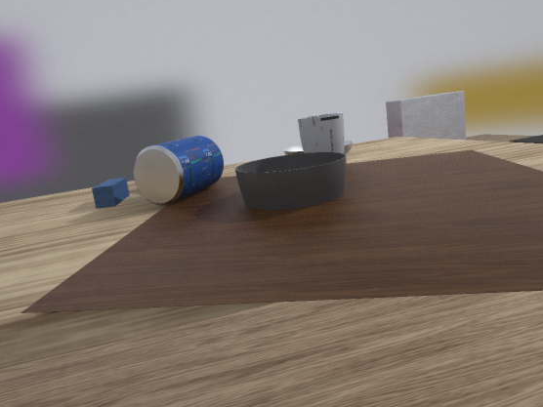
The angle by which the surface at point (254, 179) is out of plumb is 5°.
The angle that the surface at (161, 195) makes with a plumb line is 0°.
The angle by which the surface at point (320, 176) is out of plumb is 6°.
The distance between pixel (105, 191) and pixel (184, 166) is 13 centimeters.
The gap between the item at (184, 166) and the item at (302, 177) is 6 centimeters.
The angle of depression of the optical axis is 14°.
